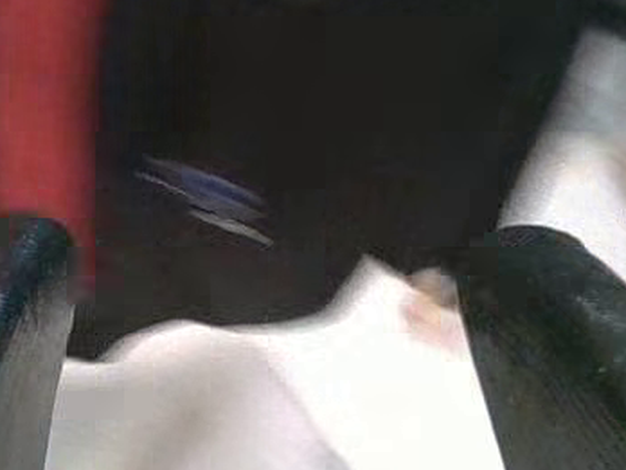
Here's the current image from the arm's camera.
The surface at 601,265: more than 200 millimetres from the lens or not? No.
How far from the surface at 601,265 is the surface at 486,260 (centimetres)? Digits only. 1.3
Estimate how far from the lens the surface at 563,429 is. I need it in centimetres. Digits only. 7.7
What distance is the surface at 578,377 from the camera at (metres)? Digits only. 0.074
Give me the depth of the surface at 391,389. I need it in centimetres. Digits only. 81.1
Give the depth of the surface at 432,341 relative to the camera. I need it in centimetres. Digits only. 85.5
